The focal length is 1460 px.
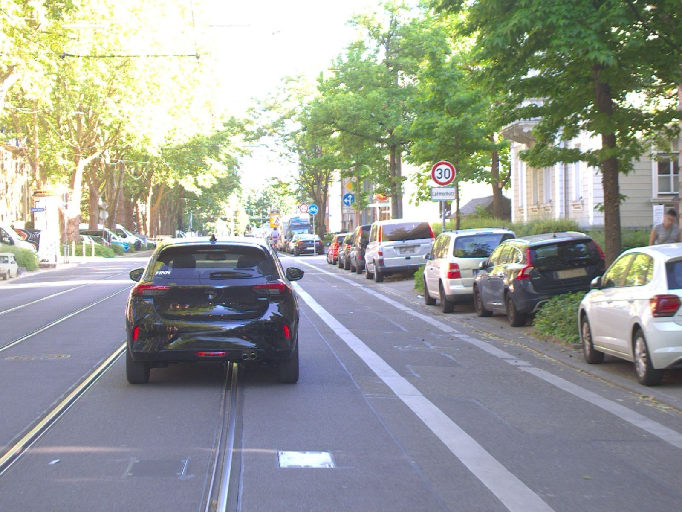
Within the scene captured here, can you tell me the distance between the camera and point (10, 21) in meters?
60.9

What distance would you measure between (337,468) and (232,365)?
4.19 meters

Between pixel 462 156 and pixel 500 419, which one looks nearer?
pixel 500 419

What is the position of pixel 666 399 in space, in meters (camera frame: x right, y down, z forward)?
(3.17, 1.39, 14.23)

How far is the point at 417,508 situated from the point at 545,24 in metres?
11.1

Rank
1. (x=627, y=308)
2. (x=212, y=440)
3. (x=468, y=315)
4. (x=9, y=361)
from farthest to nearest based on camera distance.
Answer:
(x=468, y=315), (x=9, y=361), (x=627, y=308), (x=212, y=440)

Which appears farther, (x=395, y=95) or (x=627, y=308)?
(x=395, y=95)

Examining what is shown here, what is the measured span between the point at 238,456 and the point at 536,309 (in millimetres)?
14734

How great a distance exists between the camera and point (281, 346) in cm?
1358

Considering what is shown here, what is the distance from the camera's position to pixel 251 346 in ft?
44.1

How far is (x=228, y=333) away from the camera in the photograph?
44.0 ft

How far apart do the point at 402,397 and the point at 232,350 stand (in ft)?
5.41

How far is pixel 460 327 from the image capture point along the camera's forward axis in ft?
81.2

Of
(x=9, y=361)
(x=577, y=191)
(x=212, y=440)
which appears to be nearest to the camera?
(x=212, y=440)

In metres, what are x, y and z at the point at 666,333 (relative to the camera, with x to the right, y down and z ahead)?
(3.29, 0.78, 14.76)

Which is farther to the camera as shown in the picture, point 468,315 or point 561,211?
point 561,211

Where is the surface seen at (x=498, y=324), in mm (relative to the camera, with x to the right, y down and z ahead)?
(2717, 1185, 25274)

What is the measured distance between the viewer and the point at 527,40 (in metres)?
18.1

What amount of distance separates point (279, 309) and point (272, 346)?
1.15 ft

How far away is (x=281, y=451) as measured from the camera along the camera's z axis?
10.1 m

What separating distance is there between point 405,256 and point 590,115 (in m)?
23.6

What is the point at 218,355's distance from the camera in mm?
13451

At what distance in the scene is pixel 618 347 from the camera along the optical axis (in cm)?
1669
